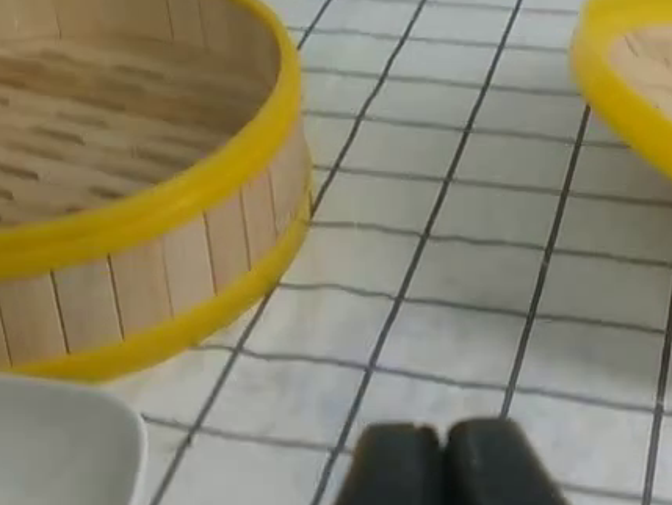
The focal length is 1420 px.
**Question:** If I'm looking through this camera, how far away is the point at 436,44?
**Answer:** Around 68.1 centimetres

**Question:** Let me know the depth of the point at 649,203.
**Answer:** Around 56.0 centimetres

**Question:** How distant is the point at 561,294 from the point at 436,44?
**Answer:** Around 20.5 centimetres

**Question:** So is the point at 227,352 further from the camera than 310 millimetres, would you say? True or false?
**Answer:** True

